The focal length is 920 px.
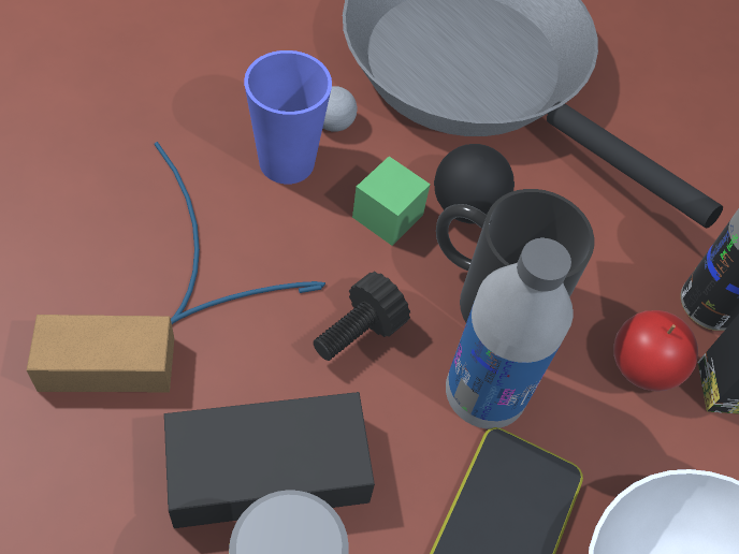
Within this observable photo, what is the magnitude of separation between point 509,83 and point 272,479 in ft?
1.503

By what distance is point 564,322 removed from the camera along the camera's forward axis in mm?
579

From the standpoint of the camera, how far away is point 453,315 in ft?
2.411

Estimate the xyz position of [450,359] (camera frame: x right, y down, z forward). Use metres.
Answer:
(0.063, 0.064, 0.714)

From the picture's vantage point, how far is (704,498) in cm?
63.6

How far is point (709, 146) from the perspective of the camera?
0.856m

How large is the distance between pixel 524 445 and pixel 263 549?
0.242 meters

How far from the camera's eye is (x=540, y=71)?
34.78 inches

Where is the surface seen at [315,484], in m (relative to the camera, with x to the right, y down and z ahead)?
(-0.036, 0.138, 0.610)

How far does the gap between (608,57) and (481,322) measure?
0.439 metres

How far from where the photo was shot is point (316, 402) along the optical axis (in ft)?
2.103

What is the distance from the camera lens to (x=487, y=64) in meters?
0.882

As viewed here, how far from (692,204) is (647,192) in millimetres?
94

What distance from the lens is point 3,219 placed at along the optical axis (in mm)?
746

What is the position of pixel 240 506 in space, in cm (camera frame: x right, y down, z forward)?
(-8.5, 15.1, 60.8)

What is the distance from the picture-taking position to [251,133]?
816 mm

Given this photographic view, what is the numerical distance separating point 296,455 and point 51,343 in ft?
0.638
